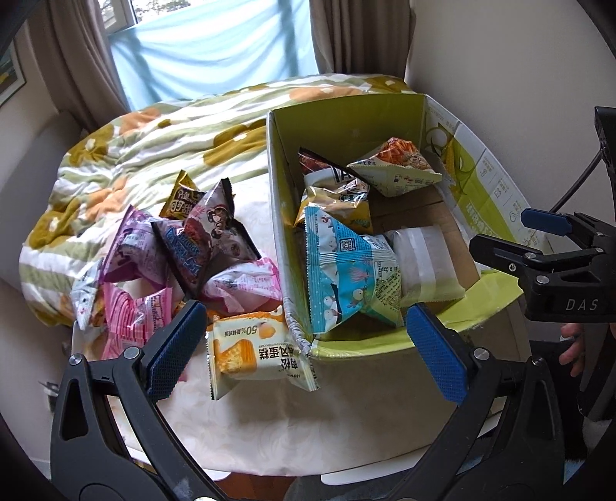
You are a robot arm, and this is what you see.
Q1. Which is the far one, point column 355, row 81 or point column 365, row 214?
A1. Point column 355, row 81

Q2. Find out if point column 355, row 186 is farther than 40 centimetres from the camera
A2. No

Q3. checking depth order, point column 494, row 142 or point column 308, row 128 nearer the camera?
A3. Point column 308, row 128

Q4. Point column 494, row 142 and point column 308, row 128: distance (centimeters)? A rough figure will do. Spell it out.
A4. Seventy-four centimetres

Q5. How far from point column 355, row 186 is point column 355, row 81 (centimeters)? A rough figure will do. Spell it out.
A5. One hundred seven centimetres

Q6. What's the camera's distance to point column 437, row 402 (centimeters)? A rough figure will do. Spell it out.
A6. Eighteen centimetres

